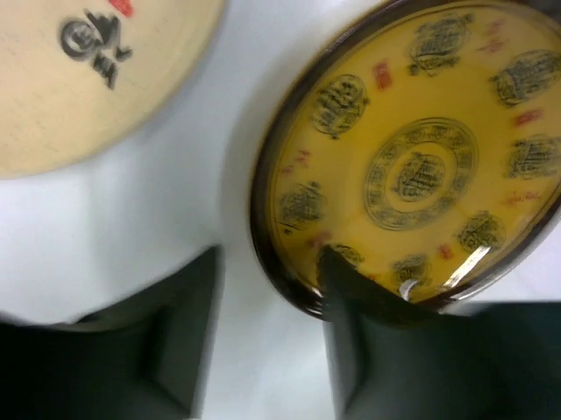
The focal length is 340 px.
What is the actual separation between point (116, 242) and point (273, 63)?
92 millimetres

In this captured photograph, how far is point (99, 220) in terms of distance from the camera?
5.11 inches

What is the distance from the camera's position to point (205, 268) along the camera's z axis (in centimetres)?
12.2

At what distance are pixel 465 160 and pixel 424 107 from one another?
0.119 feet

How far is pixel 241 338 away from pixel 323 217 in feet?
0.27

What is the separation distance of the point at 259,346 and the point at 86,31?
6.37 inches

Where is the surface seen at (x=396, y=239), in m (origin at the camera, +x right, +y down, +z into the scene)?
(0.054, 0.014, 0.166)

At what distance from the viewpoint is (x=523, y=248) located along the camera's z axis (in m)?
0.18

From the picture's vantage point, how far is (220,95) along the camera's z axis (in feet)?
0.38

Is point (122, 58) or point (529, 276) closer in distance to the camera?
point (122, 58)

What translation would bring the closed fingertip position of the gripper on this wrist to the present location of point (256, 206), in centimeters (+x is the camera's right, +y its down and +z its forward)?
(-0.4, -2.0, -1.6)

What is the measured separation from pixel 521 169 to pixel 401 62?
0.09m

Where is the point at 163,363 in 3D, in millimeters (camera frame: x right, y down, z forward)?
(-28, 36, 80)

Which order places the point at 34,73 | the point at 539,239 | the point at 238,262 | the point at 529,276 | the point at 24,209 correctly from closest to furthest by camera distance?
the point at 34,73 → the point at 24,209 → the point at 238,262 → the point at 539,239 → the point at 529,276

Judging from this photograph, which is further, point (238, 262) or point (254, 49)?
point (238, 262)

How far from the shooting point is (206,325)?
0.12 metres

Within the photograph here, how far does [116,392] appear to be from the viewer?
2.46 inches

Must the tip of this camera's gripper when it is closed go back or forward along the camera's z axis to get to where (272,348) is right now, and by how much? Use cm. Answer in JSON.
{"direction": "forward", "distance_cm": 4.2}

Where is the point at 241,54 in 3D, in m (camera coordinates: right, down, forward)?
(-0.014, -0.051, 0.111)

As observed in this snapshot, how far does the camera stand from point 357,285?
9.6cm

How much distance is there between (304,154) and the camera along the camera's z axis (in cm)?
13.0

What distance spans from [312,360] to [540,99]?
0.17m

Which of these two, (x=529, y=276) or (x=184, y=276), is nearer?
(x=184, y=276)

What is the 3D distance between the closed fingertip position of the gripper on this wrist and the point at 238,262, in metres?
0.01

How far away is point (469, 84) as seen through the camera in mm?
131

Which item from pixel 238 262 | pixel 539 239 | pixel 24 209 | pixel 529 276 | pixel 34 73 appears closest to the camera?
pixel 34 73

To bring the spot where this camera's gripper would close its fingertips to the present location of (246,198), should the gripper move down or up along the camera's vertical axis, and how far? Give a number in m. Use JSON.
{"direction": "up", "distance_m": 0.023}
